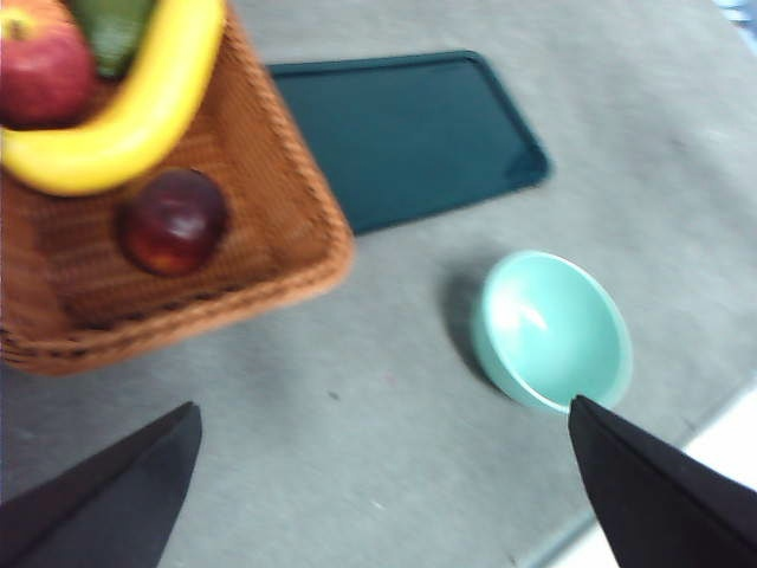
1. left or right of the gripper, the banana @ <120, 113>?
Left.
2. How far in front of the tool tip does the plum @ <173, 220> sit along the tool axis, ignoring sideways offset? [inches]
7.2 in.
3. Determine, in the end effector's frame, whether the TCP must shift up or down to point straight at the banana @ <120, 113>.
Up.
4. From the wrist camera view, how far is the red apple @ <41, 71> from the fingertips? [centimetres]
29.7 cm.
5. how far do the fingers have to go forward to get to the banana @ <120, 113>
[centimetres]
23.6 cm.
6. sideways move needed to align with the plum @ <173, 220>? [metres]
0.118 m left.
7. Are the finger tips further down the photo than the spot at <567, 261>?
Yes.
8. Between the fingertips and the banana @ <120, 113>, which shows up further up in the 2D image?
The banana @ <120, 113>.
